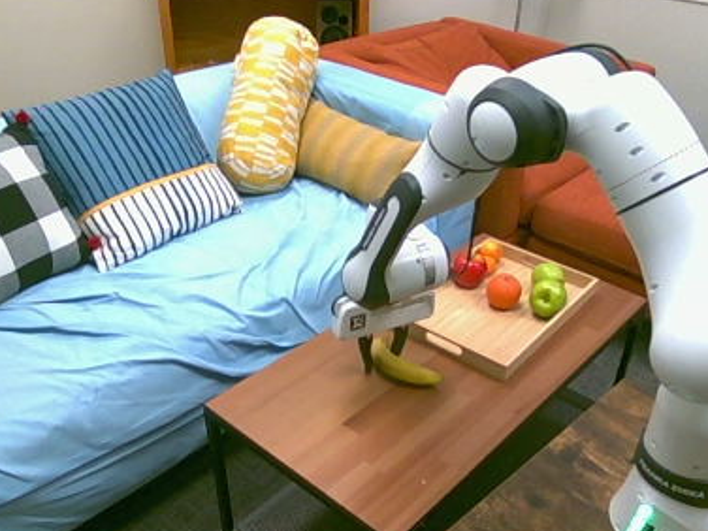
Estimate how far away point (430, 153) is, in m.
1.024
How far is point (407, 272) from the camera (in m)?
1.161
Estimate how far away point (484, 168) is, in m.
1.004
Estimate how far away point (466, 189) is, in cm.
102.8
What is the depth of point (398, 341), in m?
1.412
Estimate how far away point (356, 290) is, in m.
1.164
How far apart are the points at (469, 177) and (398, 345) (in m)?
0.476
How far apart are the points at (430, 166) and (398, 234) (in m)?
0.108
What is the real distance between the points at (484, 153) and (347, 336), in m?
0.470
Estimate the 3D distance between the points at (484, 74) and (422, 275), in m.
0.341
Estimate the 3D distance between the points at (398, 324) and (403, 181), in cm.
38.8
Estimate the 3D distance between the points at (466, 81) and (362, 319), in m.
0.501
